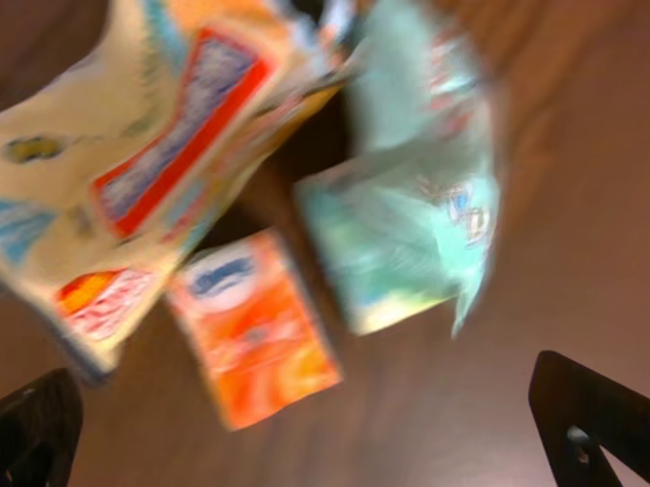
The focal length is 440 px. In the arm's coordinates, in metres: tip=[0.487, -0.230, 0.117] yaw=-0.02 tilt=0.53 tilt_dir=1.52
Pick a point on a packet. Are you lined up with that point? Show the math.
Packet: pixel (239, 303)
Spot straight below the gripper: (293, 346)
Offset right in the picture ≈ -0.023 m
Offset up in the picture ≈ 0.018 m
Picture right, in the arm's axes = (cos(yaw), sin(yaw)) = (cos(-0.02), sin(-0.02)) = (1.000, -0.020)
Picture up, in the arm's axes = (-sin(yaw), cos(yaw)) = (0.020, 1.000)
Move = offset right × picture right + offset up × picture up = -0.023 × (1.000, -0.020) + 0.018 × (0.020, 1.000) = (-0.023, 0.018) m
New position = tip + move = (0.487, -0.230) + (-0.023, 0.018) = (0.464, -0.212) m
Distance to move = √((-0.023)² + 0.018²) = 0.029 m
Lined up (within 0.02 m)? 0.029 ≥ 0.02, so no
